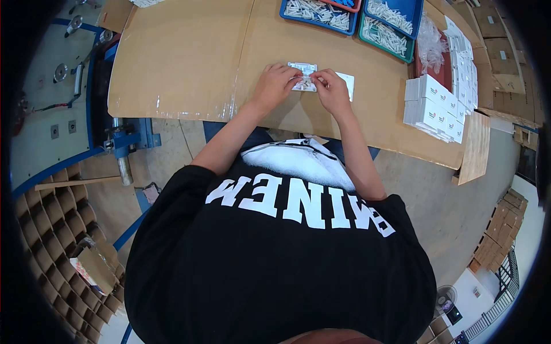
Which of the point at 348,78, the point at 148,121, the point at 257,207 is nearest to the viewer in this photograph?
the point at 257,207

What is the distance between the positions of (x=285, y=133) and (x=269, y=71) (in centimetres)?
85.6

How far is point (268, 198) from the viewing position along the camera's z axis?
235 mm

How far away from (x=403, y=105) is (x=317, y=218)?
22.72 inches

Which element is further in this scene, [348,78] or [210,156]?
[348,78]

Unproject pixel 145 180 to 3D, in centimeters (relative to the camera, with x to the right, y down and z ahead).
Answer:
(-122.0, 13.0, 125.5)

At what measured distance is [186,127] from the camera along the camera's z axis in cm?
116.8

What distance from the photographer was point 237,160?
0.40m

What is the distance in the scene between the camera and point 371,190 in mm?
377

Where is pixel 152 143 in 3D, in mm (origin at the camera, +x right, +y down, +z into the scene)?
(-1035, -188, 1150)

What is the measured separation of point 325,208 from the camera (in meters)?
0.25

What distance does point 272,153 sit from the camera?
1.125 ft

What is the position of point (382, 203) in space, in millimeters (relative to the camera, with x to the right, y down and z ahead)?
(239, 87, 354)

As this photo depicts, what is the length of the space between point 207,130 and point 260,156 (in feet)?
1.03

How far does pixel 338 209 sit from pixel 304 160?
12.2 centimetres

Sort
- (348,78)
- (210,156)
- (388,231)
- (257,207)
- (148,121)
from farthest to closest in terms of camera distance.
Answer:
(148,121)
(348,78)
(210,156)
(388,231)
(257,207)

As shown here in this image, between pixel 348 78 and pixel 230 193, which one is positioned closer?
pixel 230 193

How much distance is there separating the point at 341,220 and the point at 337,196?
5.2 centimetres

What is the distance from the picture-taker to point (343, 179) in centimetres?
32.9

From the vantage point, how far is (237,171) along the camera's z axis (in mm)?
359

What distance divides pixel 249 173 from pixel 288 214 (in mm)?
127

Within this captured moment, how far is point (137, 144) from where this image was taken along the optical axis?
1098mm
